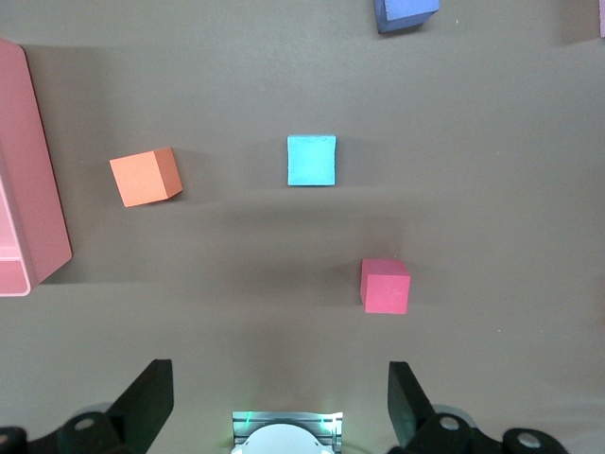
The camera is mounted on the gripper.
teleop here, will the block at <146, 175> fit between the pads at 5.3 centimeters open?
nope
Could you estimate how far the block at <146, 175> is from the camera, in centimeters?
roughly 46.0 centimeters
